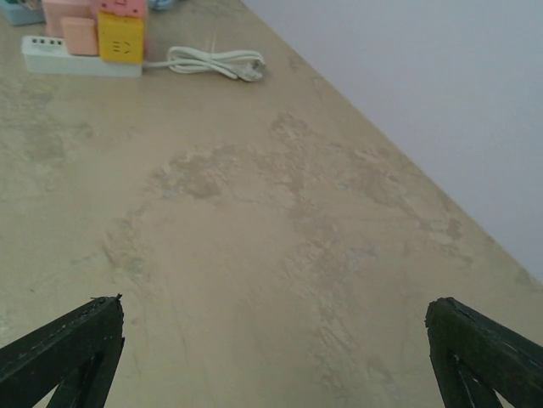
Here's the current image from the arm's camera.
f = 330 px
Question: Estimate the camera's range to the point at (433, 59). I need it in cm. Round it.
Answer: 53

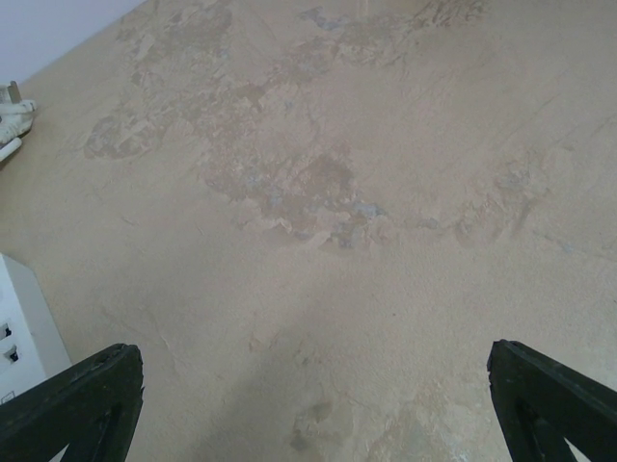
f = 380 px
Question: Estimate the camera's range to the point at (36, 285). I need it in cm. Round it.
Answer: 28

